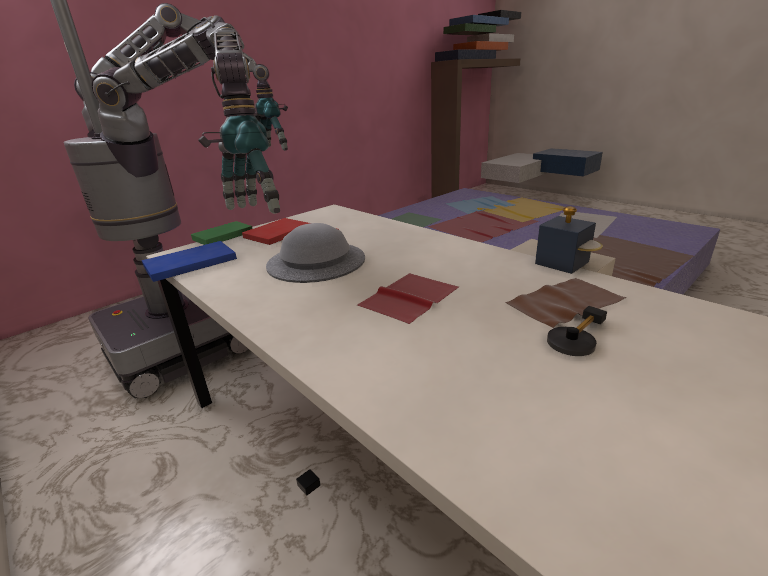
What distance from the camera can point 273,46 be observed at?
10.139ft

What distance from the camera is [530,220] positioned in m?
3.165

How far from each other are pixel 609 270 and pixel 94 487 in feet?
6.428

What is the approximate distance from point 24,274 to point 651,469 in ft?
10.439

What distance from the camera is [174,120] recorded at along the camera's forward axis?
278.7 cm

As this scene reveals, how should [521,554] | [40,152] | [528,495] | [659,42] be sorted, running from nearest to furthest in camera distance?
[521,554]
[528,495]
[40,152]
[659,42]

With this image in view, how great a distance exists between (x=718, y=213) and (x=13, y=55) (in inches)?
208.27

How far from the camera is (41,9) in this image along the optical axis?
220.8 cm

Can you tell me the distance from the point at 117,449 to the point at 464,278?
1.538 m

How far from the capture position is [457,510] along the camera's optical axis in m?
0.591

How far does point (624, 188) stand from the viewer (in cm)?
428.4

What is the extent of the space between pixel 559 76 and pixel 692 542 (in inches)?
190.82

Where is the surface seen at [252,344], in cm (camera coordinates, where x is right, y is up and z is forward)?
(-32.1, -13.8, 101.0)

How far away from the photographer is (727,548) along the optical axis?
517 mm

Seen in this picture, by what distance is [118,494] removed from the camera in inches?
58.18

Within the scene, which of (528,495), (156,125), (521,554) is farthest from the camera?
(156,125)

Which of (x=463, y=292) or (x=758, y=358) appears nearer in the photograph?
(x=758, y=358)

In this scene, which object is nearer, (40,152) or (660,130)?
(40,152)

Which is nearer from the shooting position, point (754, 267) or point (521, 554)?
point (521, 554)

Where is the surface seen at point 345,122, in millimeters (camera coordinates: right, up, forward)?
(-345, 1485, 3716)

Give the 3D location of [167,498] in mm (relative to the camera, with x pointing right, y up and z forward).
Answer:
(-759, -738, 1452)

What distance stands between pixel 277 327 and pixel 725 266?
10.497ft

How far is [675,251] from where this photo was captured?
2491 millimetres
